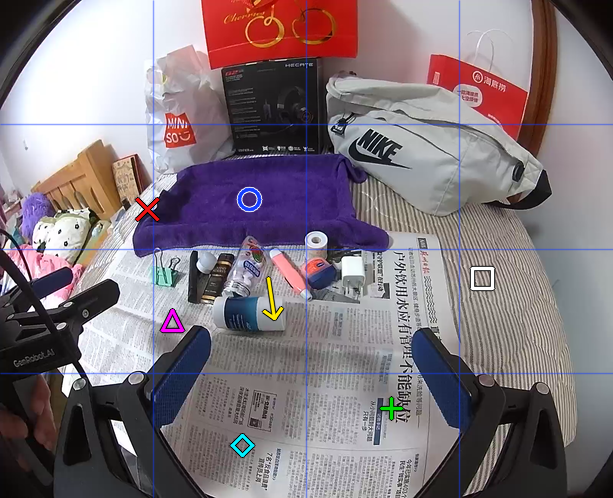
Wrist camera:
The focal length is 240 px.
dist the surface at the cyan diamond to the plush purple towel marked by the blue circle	14.5 inches
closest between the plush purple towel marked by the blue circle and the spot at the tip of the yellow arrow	the spot at the tip of the yellow arrow
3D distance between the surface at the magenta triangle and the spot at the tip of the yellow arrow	5.5 inches
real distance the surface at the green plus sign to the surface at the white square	8.9 inches
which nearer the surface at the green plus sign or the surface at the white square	the surface at the green plus sign
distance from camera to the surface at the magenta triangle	9.8 inches
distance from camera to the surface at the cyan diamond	6.4 inches
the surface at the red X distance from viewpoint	16.6 inches
